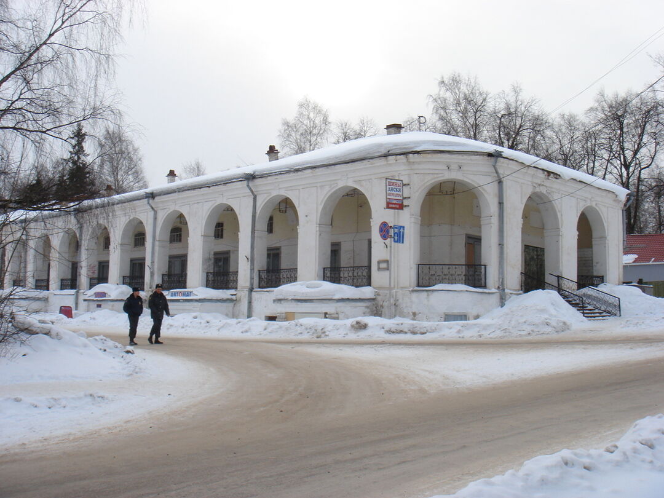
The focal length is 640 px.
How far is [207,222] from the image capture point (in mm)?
28203

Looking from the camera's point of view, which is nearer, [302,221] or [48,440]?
[48,440]

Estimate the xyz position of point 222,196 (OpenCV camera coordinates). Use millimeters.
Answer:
(-4666, -2248, 27391)

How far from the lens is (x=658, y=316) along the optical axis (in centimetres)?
2005

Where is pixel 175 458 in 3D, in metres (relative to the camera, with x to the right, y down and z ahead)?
(-1.40, 1.88, 5.73)

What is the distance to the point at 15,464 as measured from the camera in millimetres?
5559

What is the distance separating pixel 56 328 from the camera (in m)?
11.1

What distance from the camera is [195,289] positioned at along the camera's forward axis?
26.8m

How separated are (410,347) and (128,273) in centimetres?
2079

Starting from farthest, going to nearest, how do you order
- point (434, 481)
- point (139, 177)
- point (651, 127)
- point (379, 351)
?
1. point (139, 177)
2. point (651, 127)
3. point (379, 351)
4. point (434, 481)

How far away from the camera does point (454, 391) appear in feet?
30.3

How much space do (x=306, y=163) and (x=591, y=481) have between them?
2053 centimetres

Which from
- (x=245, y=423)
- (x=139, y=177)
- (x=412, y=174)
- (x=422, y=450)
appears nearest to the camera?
(x=422, y=450)

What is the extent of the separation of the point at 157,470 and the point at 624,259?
39174mm

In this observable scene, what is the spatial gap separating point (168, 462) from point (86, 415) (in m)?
2.49

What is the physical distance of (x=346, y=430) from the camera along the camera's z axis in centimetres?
687

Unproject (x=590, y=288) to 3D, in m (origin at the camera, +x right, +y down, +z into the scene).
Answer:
(9.80, 1.48, 24.28)

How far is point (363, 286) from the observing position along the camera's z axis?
23.2 m

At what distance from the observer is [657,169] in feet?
143

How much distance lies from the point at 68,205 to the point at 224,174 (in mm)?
17832

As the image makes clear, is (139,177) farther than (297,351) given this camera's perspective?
Yes

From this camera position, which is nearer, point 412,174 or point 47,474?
point 47,474

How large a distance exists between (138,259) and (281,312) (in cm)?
1467
